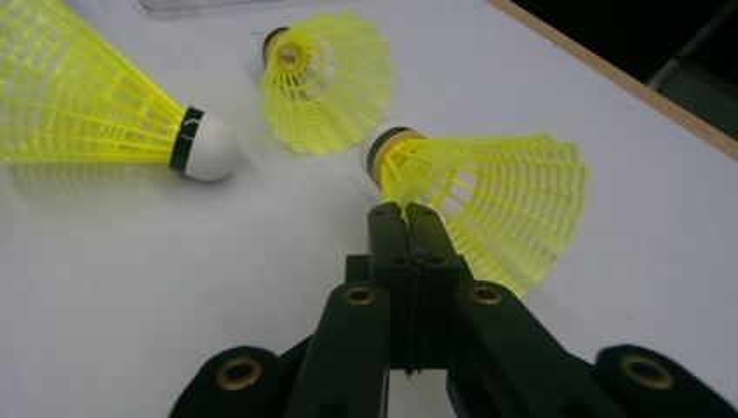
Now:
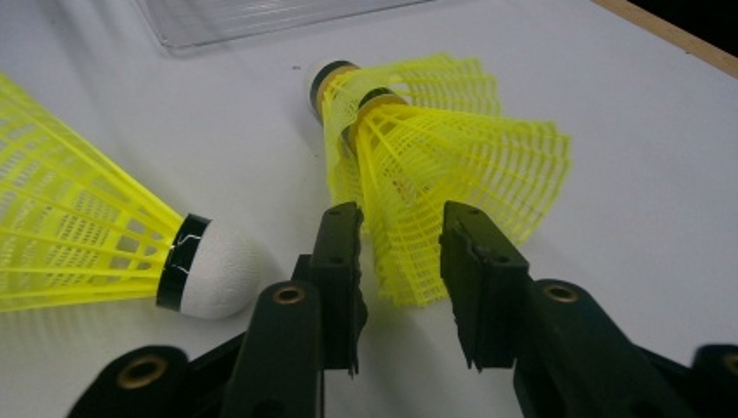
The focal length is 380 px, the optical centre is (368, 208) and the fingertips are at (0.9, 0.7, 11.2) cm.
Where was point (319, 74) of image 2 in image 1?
[268, 36]
